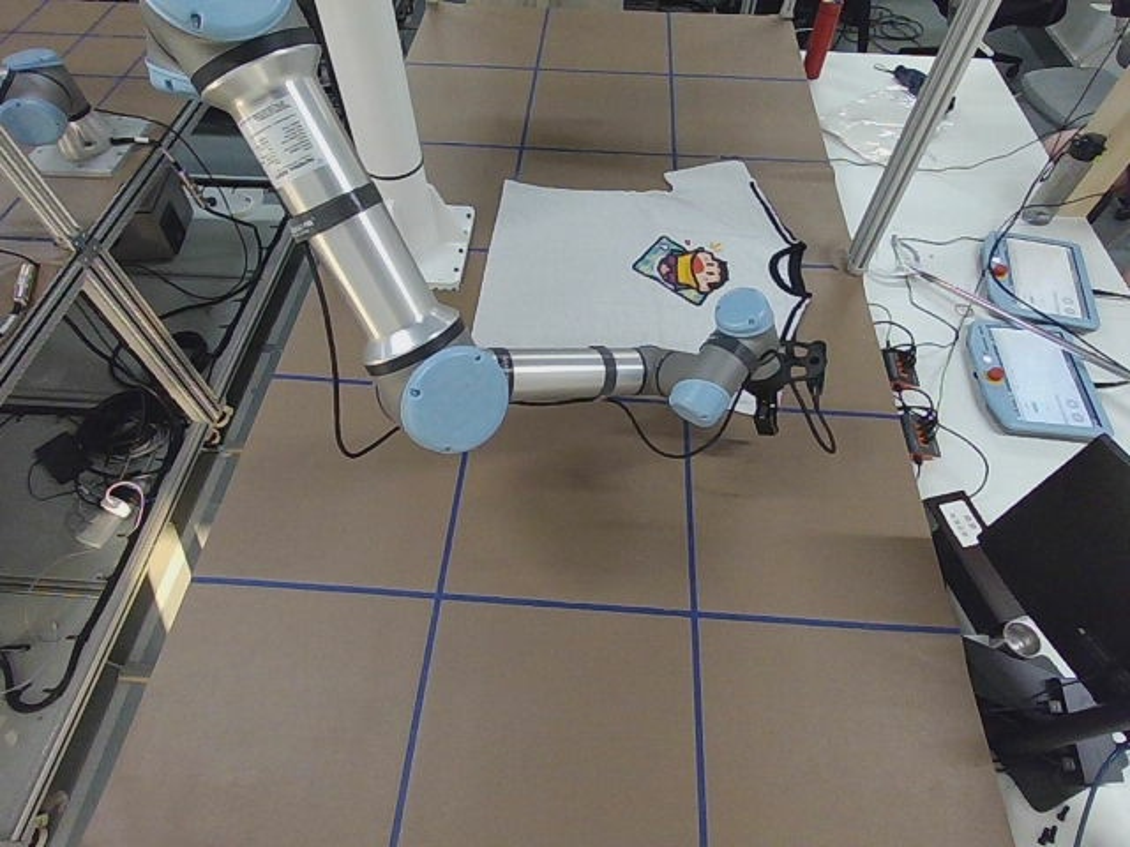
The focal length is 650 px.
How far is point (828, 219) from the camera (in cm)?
155.8
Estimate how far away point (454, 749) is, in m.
0.901
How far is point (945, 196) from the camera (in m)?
1.773
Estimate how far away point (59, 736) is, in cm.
156.6
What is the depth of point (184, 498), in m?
1.991
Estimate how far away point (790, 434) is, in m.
1.197
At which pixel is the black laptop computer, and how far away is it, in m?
(1058, 556), 0.882 m
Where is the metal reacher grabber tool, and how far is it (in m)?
(906, 258), 1.621 m
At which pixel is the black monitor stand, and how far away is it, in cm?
(1044, 729), 90.9 cm
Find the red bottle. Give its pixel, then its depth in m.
(823, 29), 2.002 m
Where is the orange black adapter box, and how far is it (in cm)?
(899, 362), 138.4 cm
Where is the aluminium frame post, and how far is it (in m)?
(959, 36), 1.028 m
